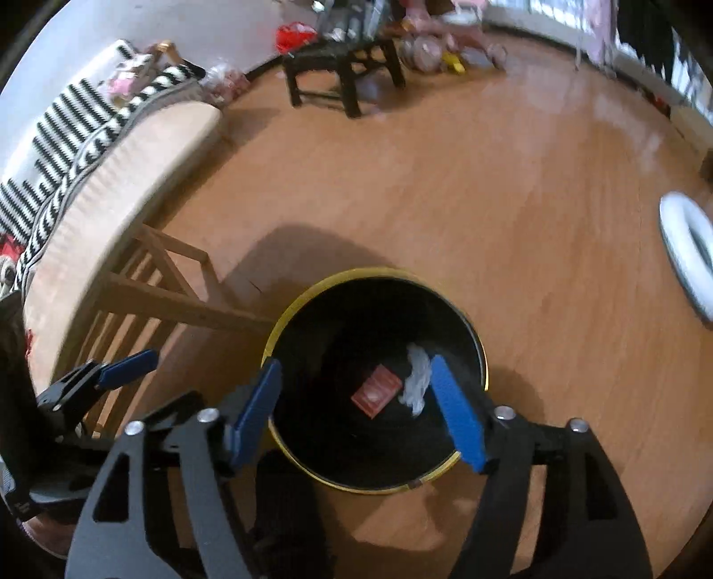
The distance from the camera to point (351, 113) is 89.8 cm.
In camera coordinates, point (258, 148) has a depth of 95.3 cm.
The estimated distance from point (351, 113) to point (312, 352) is 93.3 cm.
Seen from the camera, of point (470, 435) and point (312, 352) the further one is point (312, 352).
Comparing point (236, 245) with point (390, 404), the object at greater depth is point (236, 245).
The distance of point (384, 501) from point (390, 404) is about 21.9 cm.
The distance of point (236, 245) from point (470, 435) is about 79.5 cm.
